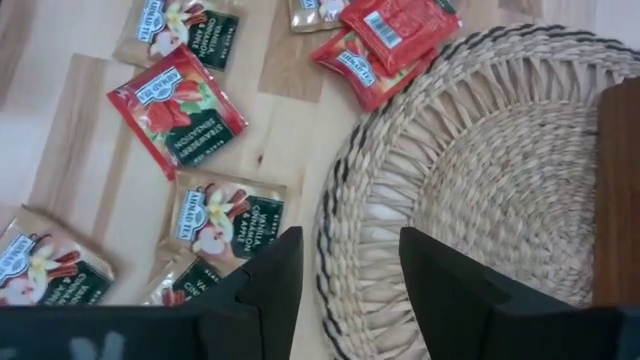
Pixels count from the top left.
the beige sachet near (56,273) lateral offset from the fingertips ... left 177 mm
jaw tips to the red tea sachet near (181,115) forward along the approach axis ... 126 mm
left/right shift for the red tea sachet near (181,115) ... left 106 mm
fingers to the beige sachet near (56,273) forward along the approach axis ... 72 mm
